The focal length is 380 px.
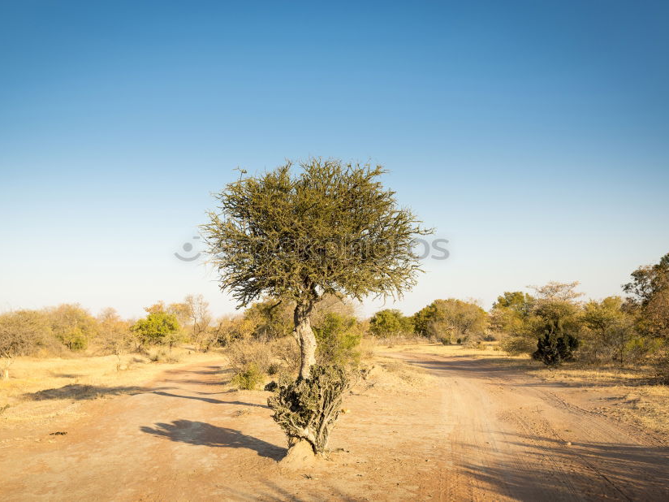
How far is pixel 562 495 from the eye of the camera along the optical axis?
5901mm

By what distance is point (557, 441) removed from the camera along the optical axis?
8.64 meters

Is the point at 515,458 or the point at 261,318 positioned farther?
the point at 261,318

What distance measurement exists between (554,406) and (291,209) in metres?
10.1

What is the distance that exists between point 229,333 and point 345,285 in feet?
80.6

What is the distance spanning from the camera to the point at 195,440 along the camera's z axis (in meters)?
9.29

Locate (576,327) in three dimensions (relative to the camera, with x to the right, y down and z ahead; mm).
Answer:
(14613, 4679, 24278)

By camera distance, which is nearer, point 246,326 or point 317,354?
point 317,354

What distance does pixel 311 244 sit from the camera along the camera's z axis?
10.9 meters

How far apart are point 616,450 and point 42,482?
36.1 feet

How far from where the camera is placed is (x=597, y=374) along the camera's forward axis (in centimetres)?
1778

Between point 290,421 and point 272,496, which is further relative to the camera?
point 290,421

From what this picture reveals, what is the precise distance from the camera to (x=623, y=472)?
6.69m

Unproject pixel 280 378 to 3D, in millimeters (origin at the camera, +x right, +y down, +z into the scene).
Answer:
(-1147, 2672, 7943)

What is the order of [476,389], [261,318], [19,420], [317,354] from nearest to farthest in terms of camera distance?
[19,420]
[476,389]
[317,354]
[261,318]

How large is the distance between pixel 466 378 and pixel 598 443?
1121 centimetres

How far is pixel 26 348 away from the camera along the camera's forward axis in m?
21.3

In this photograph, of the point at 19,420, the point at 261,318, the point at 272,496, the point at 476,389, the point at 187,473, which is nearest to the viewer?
the point at 272,496

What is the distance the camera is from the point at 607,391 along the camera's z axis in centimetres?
1383

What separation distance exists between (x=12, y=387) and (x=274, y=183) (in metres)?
19.0

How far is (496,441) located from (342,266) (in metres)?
5.55

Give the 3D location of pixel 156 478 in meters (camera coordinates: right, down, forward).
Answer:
(-3.30, 4.18, 6.87)

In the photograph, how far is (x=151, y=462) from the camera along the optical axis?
25.4ft
